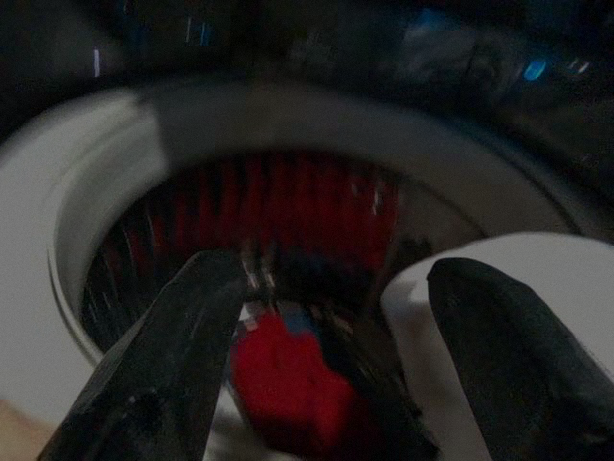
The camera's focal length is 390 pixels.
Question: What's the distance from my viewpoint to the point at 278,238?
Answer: 660 millimetres

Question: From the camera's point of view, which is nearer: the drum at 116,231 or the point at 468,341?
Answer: The point at 468,341

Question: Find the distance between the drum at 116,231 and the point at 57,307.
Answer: 238 millimetres

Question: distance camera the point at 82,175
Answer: 329 millimetres

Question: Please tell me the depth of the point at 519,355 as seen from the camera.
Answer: 65 millimetres

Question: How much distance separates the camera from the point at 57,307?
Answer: 195 millimetres

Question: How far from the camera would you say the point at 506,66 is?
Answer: 363 millimetres

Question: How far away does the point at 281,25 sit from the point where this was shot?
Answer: 373 millimetres

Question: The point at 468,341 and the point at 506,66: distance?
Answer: 368 millimetres

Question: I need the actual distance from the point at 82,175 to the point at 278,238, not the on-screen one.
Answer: 364 millimetres

